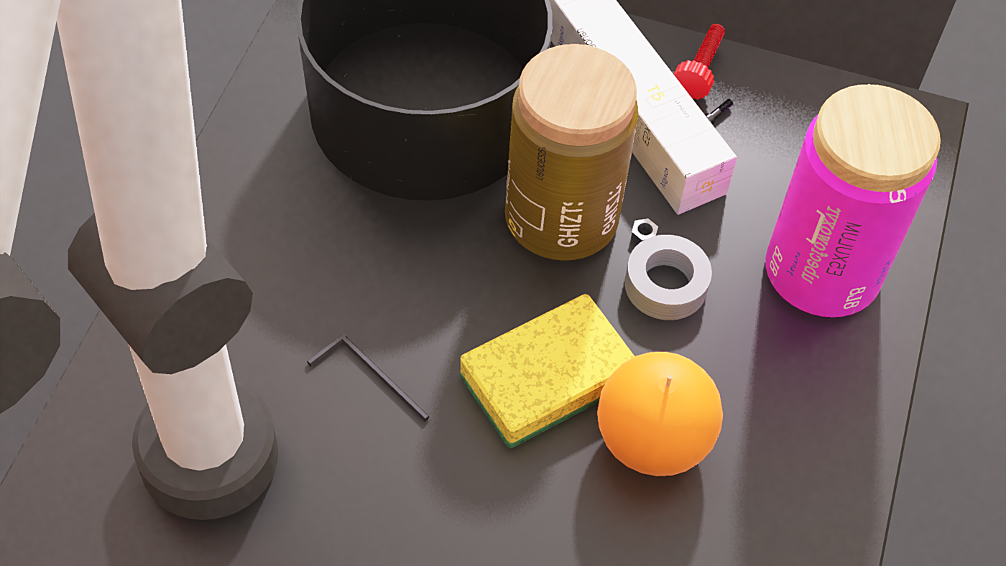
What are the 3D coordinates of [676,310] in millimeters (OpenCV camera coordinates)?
(113, 18, 953)

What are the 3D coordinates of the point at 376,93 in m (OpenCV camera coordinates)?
(-0.091, -0.136, 1.053)

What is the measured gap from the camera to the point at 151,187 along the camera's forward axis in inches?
24.99

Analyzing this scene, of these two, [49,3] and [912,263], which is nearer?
[49,3]

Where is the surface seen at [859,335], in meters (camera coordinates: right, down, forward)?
(0.234, 0.035, 0.962)

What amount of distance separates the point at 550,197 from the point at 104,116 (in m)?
0.379

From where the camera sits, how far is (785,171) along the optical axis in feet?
3.396

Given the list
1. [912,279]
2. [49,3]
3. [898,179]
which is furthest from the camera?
[912,279]

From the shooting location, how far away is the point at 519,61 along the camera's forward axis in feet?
3.521

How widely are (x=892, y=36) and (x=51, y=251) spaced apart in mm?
1088

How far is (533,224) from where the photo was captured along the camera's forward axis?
0.955m

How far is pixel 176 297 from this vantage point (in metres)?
0.687

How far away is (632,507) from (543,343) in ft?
0.380

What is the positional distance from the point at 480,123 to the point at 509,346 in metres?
0.148

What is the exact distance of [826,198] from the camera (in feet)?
2.862

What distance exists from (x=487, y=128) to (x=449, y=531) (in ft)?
0.866

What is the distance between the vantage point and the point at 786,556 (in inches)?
34.42

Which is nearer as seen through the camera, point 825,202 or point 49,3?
point 49,3

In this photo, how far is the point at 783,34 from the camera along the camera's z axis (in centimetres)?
157.0

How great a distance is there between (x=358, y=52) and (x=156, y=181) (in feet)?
1.513

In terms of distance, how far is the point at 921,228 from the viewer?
1013 millimetres

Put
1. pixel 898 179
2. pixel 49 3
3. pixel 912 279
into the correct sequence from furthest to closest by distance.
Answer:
1. pixel 912 279
2. pixel 898 179
3. pixel 49 3

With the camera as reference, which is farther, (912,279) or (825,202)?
(912,279)
